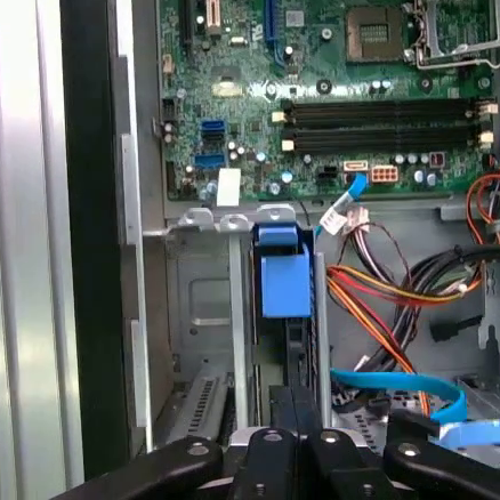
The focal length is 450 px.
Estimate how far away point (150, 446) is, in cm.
18.6
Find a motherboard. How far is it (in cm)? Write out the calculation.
Pixel: (305, 82)
Edges: (161, 77), (491, 77)
Apparent size = 491 - 161 = 330 px
Physical size ~ 24.2 cm
Distance = focal length * physical size / apparent size = 450 * 24.2 / 330 = 33.0 cm
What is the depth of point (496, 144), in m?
0.335
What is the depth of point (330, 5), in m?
0.328
